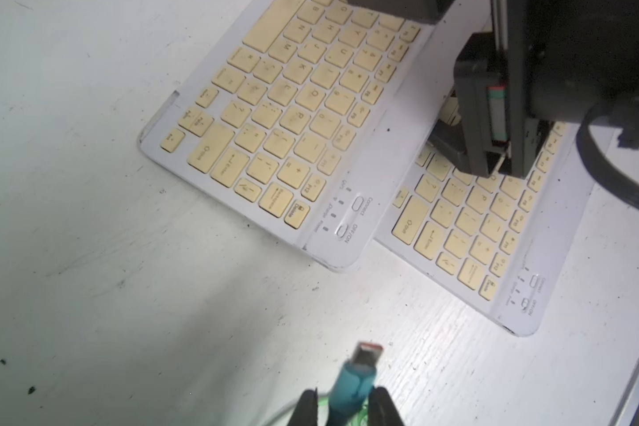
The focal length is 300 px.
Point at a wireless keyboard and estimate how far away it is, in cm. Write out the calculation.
Location: (294, 127)
Edges: (235, 21), (427, 136)
Span in pixels = √((427 − 235)² + (136 − 21)²) = 224 px
Actual span ≈ 14.6 cm
Distance from the camera = focal length × actual span ÷ span in pixels = 300 × 14.6 ÷ 224 = 19.6 cm
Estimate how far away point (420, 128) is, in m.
0.182
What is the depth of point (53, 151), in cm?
17.1
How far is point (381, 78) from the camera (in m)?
0.203
